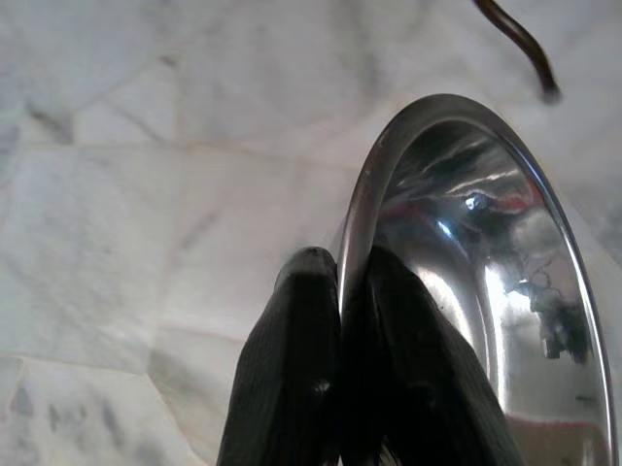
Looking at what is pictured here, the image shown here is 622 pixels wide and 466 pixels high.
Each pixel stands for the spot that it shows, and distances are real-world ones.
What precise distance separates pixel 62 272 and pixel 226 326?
13.06 inches

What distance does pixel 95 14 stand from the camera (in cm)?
80.9

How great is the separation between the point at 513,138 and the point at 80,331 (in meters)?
0.768

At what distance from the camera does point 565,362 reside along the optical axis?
0.630 feet

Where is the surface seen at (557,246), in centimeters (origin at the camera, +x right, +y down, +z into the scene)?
(12.1, 0.6, 19.5)

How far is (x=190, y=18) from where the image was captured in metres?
0.802

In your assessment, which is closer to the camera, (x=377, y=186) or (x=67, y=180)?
(x=377, y=186)

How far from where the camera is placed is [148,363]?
2.263ft

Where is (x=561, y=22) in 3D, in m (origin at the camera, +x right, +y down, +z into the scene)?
(0.494, -0.422, 0.786)

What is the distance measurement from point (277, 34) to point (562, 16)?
1.878ft

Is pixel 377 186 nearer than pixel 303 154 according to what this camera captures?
Yes

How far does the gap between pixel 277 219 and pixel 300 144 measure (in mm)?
159

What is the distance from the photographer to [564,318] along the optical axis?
0.195 metres

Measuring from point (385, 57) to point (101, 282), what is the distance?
692 mm

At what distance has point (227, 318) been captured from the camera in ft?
2.262

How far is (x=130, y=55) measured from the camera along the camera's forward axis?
2.614 ft

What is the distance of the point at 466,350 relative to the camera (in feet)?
0.217

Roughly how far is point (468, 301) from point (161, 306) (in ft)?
2.040

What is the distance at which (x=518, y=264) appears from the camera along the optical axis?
198 millimetres

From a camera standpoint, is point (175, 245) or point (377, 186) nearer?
point (377, 186)

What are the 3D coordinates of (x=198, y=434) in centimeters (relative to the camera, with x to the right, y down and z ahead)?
(-19.8, 34.5, 67.3)
